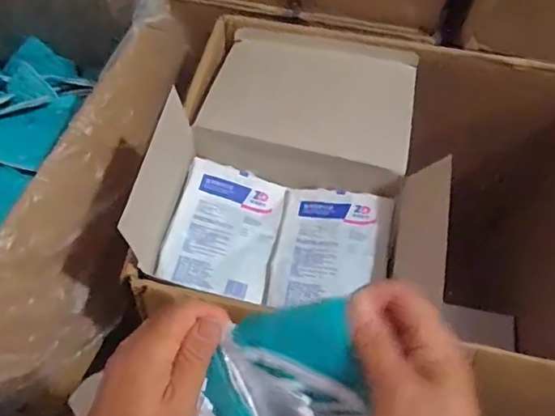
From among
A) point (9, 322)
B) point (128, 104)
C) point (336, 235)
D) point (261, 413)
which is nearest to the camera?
point (261, 413)

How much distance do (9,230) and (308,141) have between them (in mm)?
356

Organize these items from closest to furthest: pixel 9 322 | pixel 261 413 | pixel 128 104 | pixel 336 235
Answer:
pixel 261 413, pixel 9 322, pixel 336 235, pixel 128 104

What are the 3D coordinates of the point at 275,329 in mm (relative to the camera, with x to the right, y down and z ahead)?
(-1, 71, 298)

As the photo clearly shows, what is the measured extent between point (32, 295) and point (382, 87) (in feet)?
1.638

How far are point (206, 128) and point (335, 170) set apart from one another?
0.169 metres

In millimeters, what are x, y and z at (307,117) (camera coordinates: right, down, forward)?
(39, -118, 671)

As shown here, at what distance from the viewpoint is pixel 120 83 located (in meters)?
0.651

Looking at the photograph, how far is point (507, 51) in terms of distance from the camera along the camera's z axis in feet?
2.217

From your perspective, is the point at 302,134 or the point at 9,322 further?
the point at 302,134

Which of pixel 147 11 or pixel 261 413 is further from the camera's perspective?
pixel 147 11

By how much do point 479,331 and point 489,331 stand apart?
0.055 ft

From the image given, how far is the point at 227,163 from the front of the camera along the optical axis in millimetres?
656

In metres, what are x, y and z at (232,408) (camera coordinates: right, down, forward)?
(-0.027, 0.120, 0.307)

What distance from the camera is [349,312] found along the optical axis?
28.4cm

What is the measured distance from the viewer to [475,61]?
694 millimetres

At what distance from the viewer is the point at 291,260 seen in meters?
0.593

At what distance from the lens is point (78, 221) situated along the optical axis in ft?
1.979

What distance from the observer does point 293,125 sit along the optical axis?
66.1 cm

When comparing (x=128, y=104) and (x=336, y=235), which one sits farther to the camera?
(x=128, y=104)

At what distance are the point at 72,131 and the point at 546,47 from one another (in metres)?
0.601

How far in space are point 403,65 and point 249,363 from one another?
1.737 feet

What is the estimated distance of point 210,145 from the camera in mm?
644
